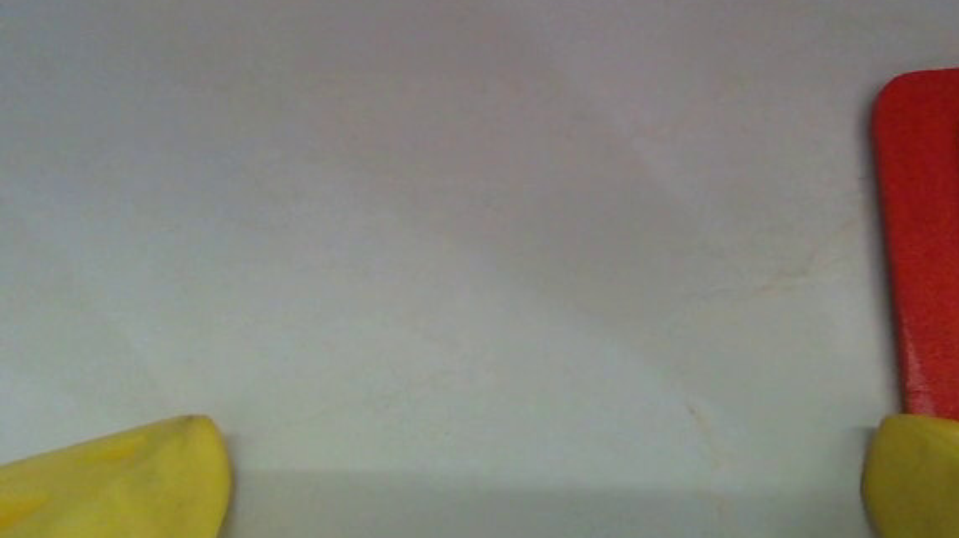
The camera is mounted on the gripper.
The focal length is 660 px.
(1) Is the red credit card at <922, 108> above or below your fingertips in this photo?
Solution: above
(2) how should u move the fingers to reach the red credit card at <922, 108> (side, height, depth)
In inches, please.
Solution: right 2.2 inches / up 1.7 inches / forward 0.9 inches
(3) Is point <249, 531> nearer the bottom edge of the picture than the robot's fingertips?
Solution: yes
